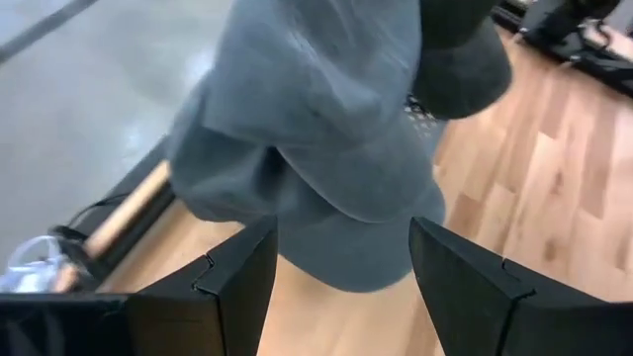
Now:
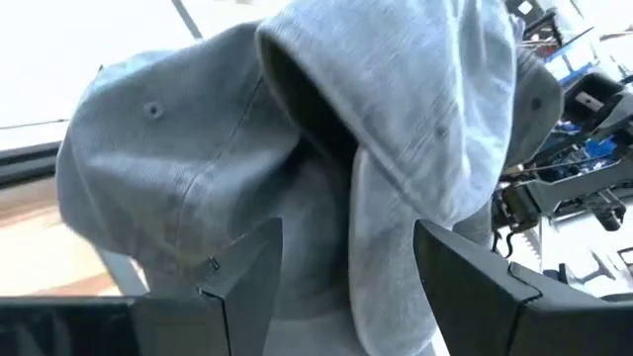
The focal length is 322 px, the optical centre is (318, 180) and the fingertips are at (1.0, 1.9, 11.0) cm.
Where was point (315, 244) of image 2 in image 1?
[305, 198]
